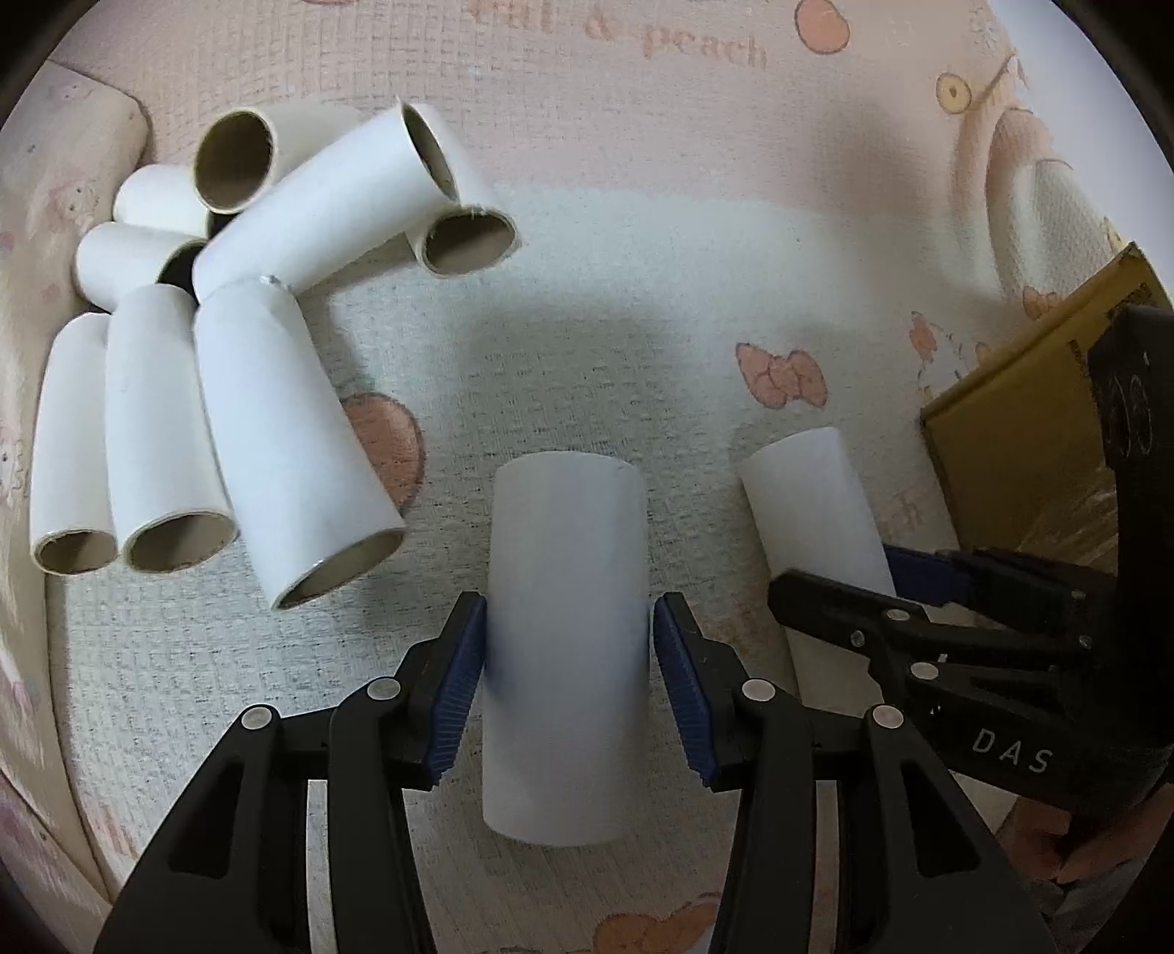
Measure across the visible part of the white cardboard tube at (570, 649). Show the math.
Real span ≈ 4.0 cm
Edges: (487, 648), (648, 651)
Apparent span = sqrt((648 - 487)^2 + (651 - 648)^2) = 161 px
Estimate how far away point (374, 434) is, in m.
0.151
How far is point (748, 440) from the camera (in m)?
0.170
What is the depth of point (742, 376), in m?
0.177
